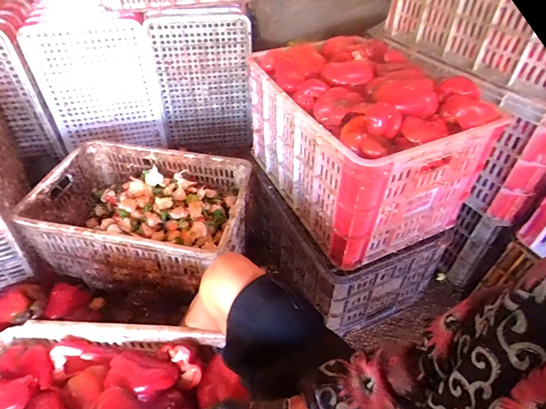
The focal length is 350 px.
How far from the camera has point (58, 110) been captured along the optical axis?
1190 mm

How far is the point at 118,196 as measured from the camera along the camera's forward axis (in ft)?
3.52

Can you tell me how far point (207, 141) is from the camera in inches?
56.96

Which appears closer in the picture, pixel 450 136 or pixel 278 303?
pixel 278 303

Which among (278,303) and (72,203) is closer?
(278,303)

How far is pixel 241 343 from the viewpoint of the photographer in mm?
487

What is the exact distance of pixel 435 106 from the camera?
619 millimetres

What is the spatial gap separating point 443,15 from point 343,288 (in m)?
0.56

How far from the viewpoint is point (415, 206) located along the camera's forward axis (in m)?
0.71

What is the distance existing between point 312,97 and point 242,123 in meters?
0.78

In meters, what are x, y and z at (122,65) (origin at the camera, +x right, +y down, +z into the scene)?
(-0.499, -0.461, 1.159)

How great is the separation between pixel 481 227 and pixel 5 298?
3.757ft

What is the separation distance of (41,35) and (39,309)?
783mm

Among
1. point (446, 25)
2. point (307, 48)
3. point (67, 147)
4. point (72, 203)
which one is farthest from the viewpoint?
point (67, 147)

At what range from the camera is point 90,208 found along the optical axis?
110.4 centimetres

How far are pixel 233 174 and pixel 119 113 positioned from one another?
1.775 ft

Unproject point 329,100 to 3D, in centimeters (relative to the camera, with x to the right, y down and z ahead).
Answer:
(10.5, -19.5, 65.2)

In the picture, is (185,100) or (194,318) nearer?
(194,318)

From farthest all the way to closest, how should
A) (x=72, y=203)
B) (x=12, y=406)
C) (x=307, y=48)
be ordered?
(x=72, y=203)
(x=307, y=48)
(x=12, y=406)

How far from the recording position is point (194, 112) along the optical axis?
1345 millimetres

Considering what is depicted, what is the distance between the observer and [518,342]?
9.59 inches

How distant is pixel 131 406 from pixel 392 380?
401mm

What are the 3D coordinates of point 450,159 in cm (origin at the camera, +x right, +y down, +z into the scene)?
(31.8, -8.0, 62.4)
